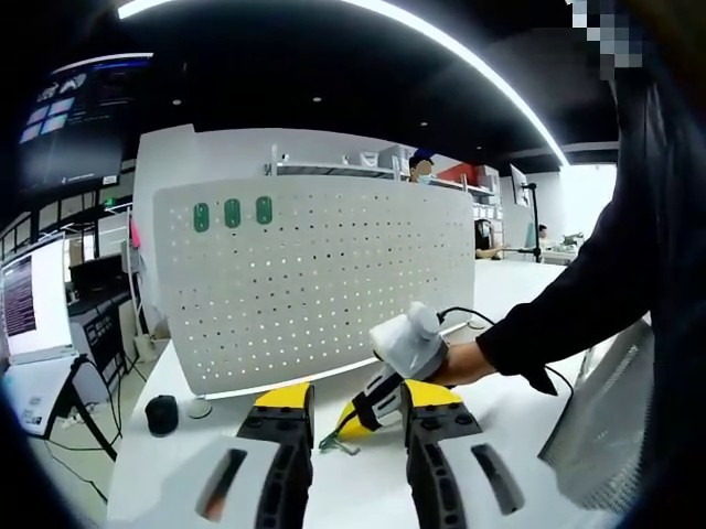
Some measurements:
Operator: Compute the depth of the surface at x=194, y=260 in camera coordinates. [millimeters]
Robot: Maybe 299 mm.
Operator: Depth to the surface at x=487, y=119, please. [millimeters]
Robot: It's 2627 mm away.
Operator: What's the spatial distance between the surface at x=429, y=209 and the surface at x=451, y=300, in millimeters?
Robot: I get 236 mm.
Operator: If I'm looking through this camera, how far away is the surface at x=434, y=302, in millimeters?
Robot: It's roughly 530 mm from the lens.
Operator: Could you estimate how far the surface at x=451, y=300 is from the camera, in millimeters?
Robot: 561 mm, roughly.
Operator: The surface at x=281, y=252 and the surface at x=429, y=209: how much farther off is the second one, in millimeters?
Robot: Estimated 129 mm.
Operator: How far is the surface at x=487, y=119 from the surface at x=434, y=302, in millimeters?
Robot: 3758 mm
